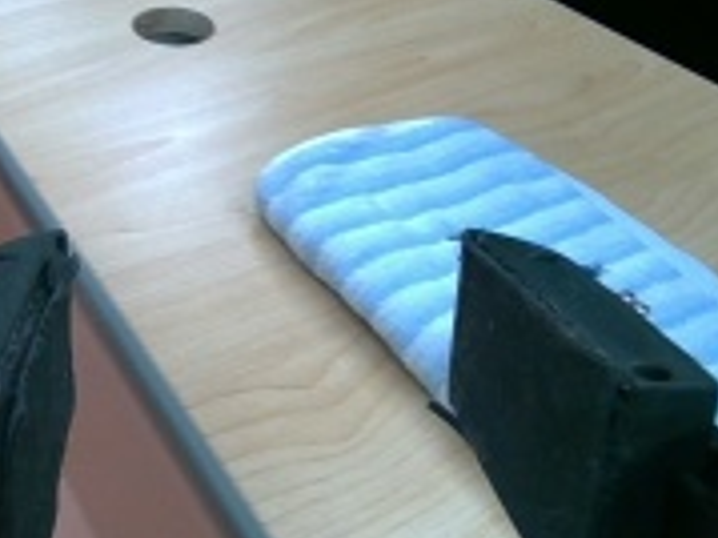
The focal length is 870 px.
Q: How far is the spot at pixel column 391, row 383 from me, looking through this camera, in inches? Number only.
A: 13.0
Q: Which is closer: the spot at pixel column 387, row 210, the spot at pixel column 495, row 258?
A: spot at pixel column 495, row 258
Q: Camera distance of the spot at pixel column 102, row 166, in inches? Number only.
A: 15.6
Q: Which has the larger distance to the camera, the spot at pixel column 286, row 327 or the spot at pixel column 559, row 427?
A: spot at pixel column 286, row 327
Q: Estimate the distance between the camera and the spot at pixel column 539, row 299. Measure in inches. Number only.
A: 3.5
